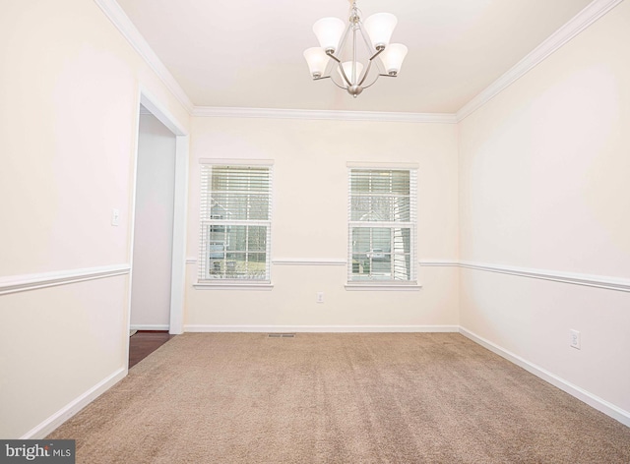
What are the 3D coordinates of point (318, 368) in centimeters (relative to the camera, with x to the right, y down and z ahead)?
(3, 117, 285)

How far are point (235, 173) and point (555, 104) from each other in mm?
3267

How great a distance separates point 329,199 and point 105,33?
2604mm

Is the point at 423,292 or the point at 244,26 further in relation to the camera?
the point at 423,292

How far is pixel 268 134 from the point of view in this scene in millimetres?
4090

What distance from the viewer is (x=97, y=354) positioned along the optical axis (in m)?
2.24

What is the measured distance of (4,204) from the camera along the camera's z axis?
4.96 feet

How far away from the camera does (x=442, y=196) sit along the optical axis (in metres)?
4.16

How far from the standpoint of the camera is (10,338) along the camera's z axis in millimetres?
1555

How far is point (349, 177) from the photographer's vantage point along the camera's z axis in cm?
413

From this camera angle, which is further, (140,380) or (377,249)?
(377,249)

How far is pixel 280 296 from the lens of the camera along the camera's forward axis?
13.2 feet

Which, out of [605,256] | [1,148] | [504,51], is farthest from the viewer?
[504,51]

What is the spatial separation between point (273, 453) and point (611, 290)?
2276 millimetres

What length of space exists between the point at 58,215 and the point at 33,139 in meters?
0.42

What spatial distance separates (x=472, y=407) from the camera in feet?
7.12

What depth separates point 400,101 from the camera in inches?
149

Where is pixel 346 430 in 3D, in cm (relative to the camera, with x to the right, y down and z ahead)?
(18, 113, 189)

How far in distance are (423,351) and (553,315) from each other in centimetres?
120

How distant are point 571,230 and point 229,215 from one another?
3.39 m

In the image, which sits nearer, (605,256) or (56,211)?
(56,211)

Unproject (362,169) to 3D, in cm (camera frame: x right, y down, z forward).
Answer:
(60, -78, 418)

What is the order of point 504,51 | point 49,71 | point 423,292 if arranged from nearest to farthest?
point 49,71 < point 504,51 < point 423,292
